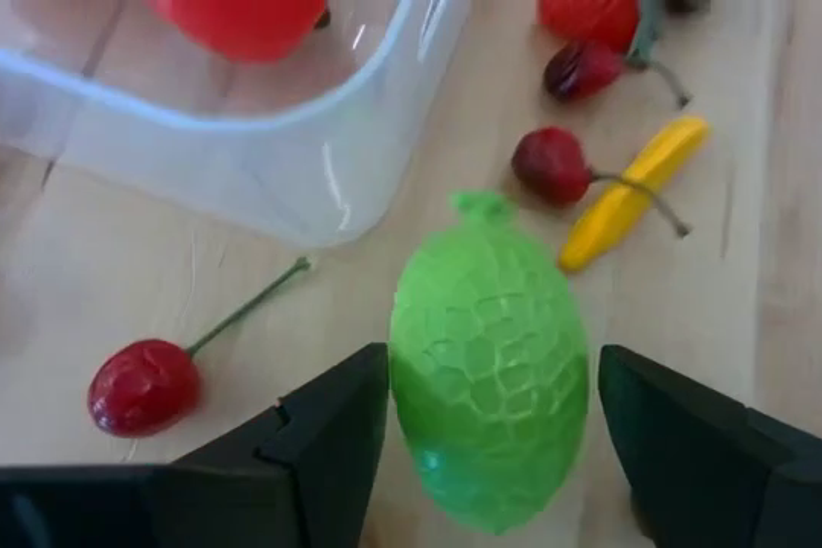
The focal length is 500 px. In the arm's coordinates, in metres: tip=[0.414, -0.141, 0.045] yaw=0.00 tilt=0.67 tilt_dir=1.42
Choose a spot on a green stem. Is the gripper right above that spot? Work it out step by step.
Green stem: at (302, 265)
Where the gripper would land: (496, 366)
Error right in the picture: about -0.050 m
Error up in the picture: about 0.034 m
Picture right, in the arm's axes = (cos(yaw), sin(yaw)) = (cos(0.00), sin(0.00)) = (1.000, 0.000)
Picture up, in the arm's axes = (-sin(yaw), cos(yaw)) = (0.000, 1.000)
Move = error right * picture right + error up * picture up = -0.050 * (1.000, 0.000) + 0.034 * (0.000, 1.000) = (-0.050, 0.034) m
Target = tip + move = (0.414, -0.141) + (-0.050, 0.034) = (0.364, -0.107) m
Distance to move = sqrt((-0.050)^2 + 0.034^2) = 0.060 m
Lined up (within 0.02 m)? 0.060 >= 0.02, so no
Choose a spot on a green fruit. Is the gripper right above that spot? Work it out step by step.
Green fruit: at (487, 349)
Where the gripper would land: (496, 366)
Error right in the picture: about -0.005 m
Error up in the picture: about 0.001 m
Picture right, in the arm's axes = (cos(yaw), sin(yaw)) = (cos(0.00), sin(0.00)) = (1.000, 0.000)
Picture up, in the arm's axes = (-sin(yaw), cos(yaw)) = (0.000, 1.000)
Move = error right * picture right + error up * picture up = -0.005 * (1.000, 0.000) + 0.001 * (0.000, 1.000) = (-0.005, 0.001) m
Target = tip + move = (0.414, -0.141) + (-0.005, 0.001) = (0.409, -0.140) m
Distance to move = sqrt((-0.005)^2 + 0.001^2) = 0.005 m
Lined up (within 0.02 m)? 0.005 < 0.02, so yes
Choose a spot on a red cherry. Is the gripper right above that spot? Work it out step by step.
Red cherry: at (143, 393)
Where the gripper would land: (496, 366)
Error right in the picture: about -0.082 m
Error up in the picture: about -0.005 m
Picture right, in the arm's axes = (cos(yaw), sin(yaw)) = (cos(0.00), sin(0.00)) = (1.000, 0.000)
Picture up, in the arm's axes = (-sin(yaw), cos(yaw)) = (0.000, 1.000)
Move = error right * picture right + error up * picture up = -0.082 * (1.000, 0.000) + (-0.005) * (0.000, 1.000) = (-0.082, -0.005) m
Target = tip + move = (0.414, -0.141) + (-0.082, -0.005) = (0.332, -0.146) m
Distance to move = sqrt((-0.082)^2 + (-0.005)^2) = 0.082 m
Lined up (within 0.02 m)? 0.082 >= 0.02, so no
